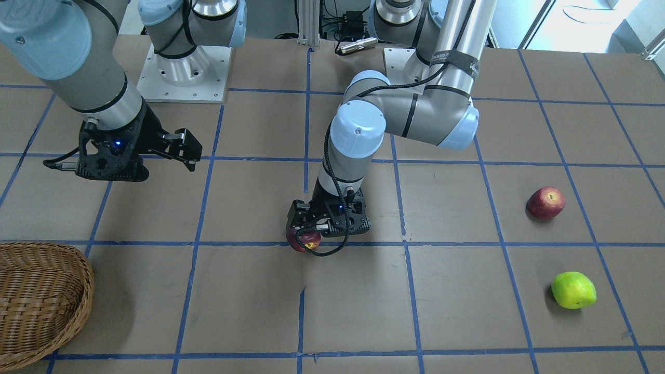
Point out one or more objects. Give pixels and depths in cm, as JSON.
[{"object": "green apple", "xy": [572, 290], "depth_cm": 75.8}, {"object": "dark red apple", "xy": [309, 240], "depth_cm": 79.5}, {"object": "red yellow apple", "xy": [546, 202], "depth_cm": 86.9}, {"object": "aluminium frame post", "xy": [308, 10], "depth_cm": 108.8}, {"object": "silver connector plug", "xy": [360, 43], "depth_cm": 118.3}, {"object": "wicker basket", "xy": [46, 289], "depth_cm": 75.5}]
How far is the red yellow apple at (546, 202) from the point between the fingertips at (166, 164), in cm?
84.0
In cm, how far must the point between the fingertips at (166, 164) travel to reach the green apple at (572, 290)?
84.1
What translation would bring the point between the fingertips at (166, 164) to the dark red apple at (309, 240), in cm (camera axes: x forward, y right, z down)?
16.1, 24.0, 15.4
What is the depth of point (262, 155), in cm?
97.3
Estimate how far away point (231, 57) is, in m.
1.142
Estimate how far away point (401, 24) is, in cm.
92.7
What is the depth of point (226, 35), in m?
0.926
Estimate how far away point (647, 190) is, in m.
0.975
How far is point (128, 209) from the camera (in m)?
0.873
